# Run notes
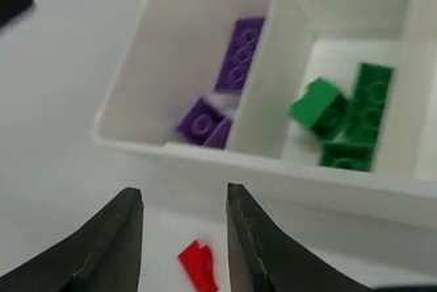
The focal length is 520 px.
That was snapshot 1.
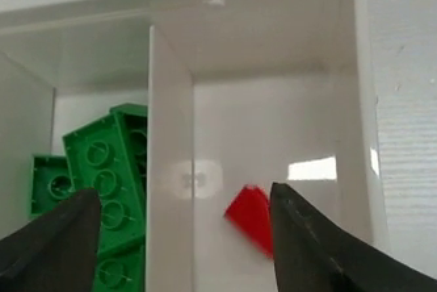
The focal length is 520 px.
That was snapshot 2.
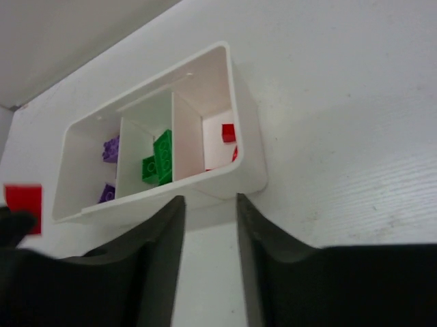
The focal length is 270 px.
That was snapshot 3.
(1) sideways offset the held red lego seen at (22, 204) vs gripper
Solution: Left by 11.3 cm
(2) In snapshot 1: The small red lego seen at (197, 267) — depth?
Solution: 34.0 cm
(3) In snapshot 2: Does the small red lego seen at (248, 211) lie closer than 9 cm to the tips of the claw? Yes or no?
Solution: No
